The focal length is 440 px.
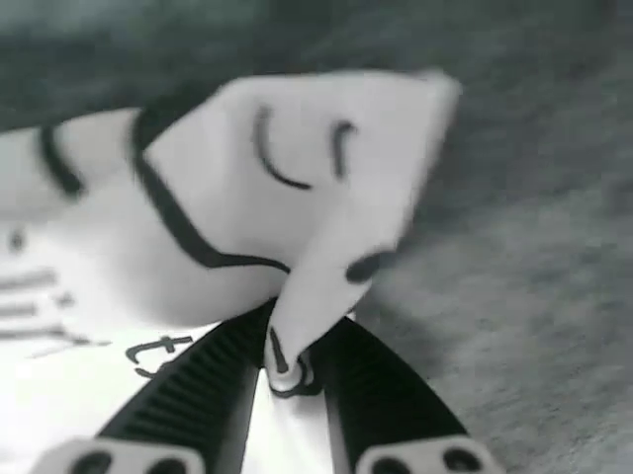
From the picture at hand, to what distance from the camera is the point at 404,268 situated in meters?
0.114

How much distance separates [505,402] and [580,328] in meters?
0.048

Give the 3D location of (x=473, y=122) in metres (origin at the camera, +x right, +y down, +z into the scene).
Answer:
(0.028, -0.022, 0.087)

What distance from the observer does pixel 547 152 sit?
0.093 meters

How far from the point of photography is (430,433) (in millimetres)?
84

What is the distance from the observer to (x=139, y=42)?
0.072 meters

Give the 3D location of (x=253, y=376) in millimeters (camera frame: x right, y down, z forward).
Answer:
(-17, 32, 104)

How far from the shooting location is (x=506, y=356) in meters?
0.149

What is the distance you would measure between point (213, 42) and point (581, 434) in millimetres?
220

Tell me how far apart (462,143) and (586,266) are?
0.058 metres

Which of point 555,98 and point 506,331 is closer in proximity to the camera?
point 555,98

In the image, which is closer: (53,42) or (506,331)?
(53,42)

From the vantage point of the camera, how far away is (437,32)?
7.4 cm

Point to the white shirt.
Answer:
(297, 169)

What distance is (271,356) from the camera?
117 mm

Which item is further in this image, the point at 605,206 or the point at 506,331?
the point at 506,331

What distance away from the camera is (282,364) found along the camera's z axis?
118 mm

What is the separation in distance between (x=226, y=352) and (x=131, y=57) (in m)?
0.065
